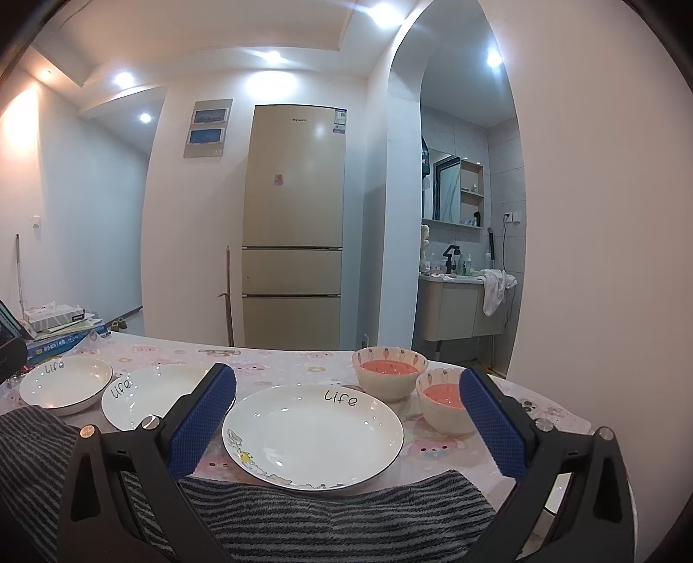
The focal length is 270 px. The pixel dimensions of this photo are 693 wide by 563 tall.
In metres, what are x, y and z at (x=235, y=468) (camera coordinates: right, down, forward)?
(-0.114, 0.188, 0.214)

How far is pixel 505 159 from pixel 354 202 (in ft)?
4.831

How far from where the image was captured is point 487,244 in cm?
216.4

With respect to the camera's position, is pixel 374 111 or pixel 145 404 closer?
pixel 145 404

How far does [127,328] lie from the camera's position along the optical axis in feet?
8.004

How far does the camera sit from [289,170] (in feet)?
4.161

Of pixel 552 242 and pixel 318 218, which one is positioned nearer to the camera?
pixel 552 242

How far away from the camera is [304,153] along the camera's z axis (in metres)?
1.271

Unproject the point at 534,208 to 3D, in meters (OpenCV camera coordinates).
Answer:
(0.455, -0.191, 0.498)

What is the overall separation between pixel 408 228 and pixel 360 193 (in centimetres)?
57.7

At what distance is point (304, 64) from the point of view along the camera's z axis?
5.057 feet

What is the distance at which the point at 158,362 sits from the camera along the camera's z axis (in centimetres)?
42.5

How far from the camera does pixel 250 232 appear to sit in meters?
1.274

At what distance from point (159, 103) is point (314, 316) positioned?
2.478m

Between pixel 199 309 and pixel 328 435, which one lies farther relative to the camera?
pixel 199 309

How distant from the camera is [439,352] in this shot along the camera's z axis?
82.49 inches

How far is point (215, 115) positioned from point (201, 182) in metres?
0.563

